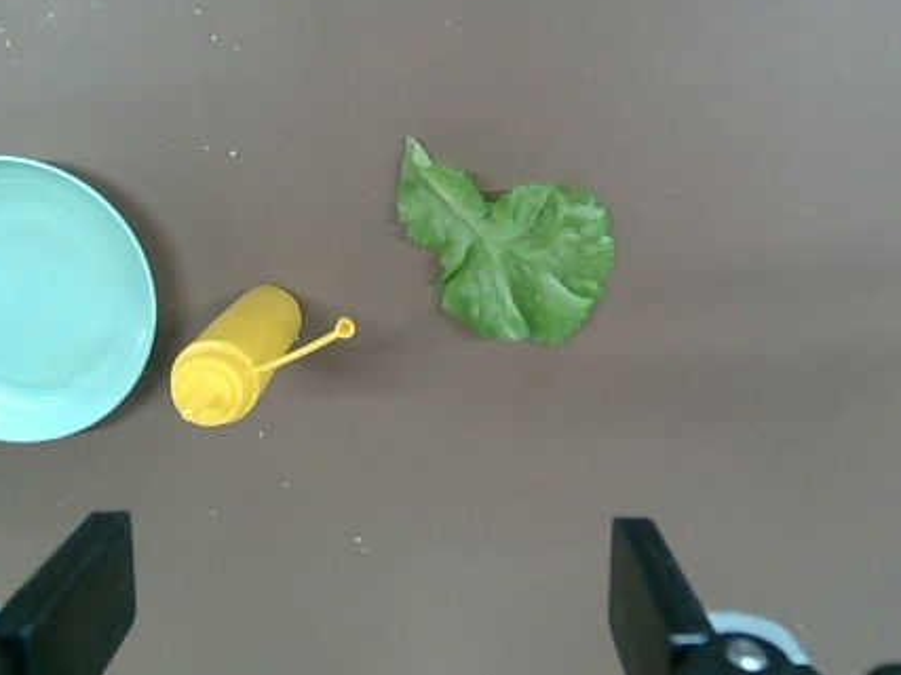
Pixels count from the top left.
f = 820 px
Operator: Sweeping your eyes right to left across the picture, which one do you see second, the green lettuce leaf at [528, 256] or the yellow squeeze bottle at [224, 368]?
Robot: the yellow squeeze bottle
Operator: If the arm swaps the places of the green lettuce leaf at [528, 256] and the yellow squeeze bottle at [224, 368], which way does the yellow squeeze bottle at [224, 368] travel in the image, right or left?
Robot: right
